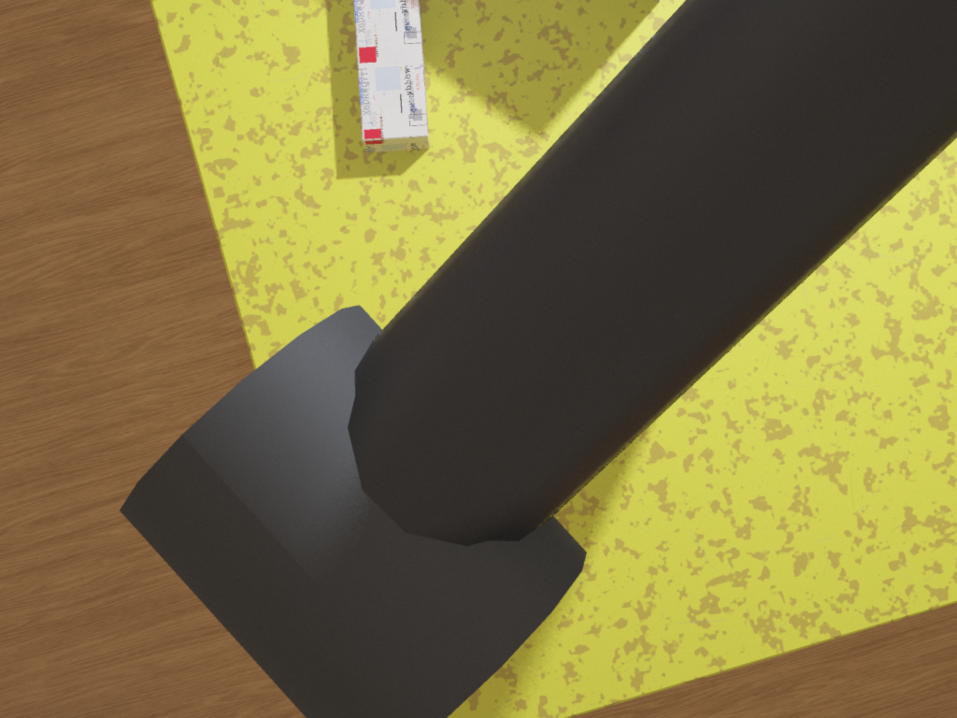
Q: depth of the surface at (642, 356)
A: around 26.4cm
Q: How far away does the surface at (937, 17) sit from the point where this was shot?
A: around 23.1cm
Q: What is the Euclidean distance between the surface at (388, 132) and the surface at (937, 17)?
A: around 66.8cm
